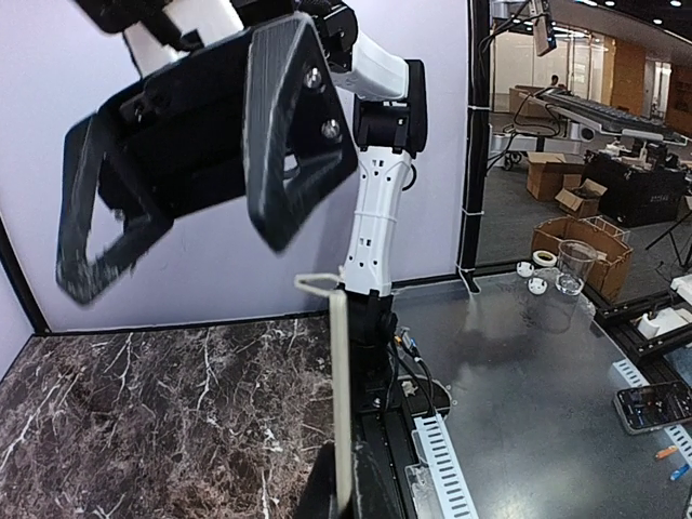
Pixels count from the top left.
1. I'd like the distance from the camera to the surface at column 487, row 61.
20.9 in
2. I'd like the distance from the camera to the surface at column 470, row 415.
18.3 in
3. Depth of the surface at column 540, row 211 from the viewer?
111.9 in
